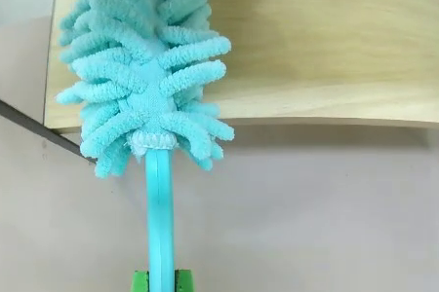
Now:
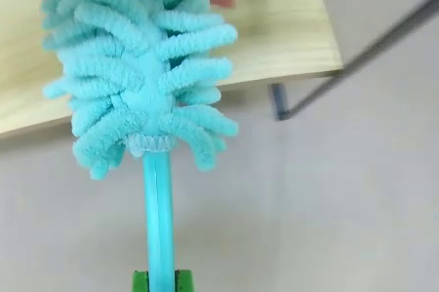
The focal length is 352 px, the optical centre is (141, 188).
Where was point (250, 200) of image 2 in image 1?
[426, 230]
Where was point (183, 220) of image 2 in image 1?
[379, 241]
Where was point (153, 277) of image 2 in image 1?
moved
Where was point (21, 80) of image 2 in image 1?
[391, 78]
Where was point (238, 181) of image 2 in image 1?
[420, 212]
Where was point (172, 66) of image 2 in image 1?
moved
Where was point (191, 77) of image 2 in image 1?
moved
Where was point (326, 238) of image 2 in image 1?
out of view
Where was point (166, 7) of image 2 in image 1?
moved
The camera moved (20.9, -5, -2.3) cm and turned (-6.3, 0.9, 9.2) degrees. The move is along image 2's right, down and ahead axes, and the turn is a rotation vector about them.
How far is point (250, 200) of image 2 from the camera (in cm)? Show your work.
In image 1: (426, 230)
Lens distortion: too large to triangulate
Depth ~ 32.7 cm
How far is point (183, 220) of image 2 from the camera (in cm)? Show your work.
In image 1: (379, 241)
Lens distortion: too large to triangulate
Depth ~ 33.9 cm
